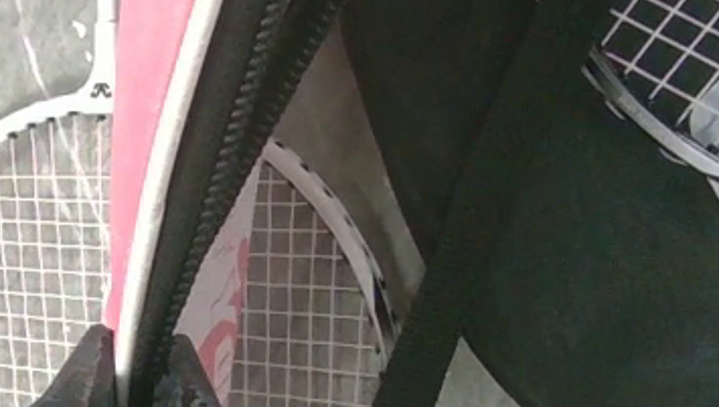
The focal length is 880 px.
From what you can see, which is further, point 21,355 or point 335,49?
point 21,355

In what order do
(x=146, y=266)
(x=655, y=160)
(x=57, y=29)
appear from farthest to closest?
1. (x=57, y=29)
2. (x=655, y=160)
3. (x=146, y=266)

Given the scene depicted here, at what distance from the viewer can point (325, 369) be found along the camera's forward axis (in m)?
0.292

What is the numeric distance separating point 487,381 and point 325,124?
3.77 inches

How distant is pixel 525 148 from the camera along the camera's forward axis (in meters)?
0.264

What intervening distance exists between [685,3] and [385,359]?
131 mm

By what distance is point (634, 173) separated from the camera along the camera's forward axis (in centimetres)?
26.0

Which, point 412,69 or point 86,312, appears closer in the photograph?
point 412,69

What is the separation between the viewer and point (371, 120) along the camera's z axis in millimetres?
275

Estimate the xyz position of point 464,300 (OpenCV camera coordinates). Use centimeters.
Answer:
(3.0, 2.9, 26.9)

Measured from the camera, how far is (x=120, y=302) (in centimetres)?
11.5

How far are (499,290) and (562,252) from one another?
20 millimetres

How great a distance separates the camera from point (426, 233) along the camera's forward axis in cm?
27.2

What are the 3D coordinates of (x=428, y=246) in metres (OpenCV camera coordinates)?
(0.019, 0.013, 0.271)

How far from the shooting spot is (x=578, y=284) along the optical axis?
26.2 centimetres

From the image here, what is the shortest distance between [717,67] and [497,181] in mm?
64

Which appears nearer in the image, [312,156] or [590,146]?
[590,146]

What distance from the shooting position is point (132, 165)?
11.2cm

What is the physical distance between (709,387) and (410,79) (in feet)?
0.387

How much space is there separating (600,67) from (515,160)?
3.3cm

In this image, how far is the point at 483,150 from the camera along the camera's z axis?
265 millimetres

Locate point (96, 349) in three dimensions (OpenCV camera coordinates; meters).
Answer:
(-0.038, 0.021, 0.122)

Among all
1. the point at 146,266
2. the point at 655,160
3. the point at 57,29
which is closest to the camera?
the point at 146,266
